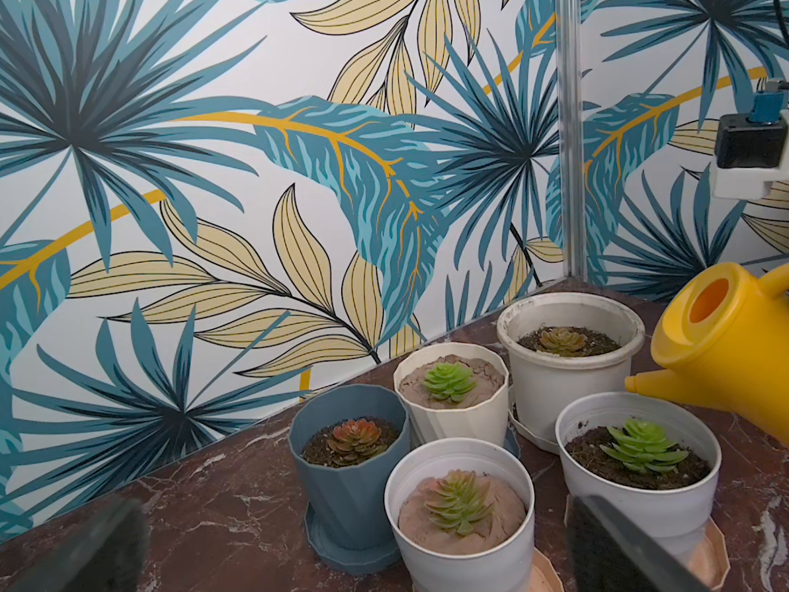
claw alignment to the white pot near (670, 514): Right: 256 millimetres; down: 245 millimetres.
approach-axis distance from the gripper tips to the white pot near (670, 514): 173 millimetres.
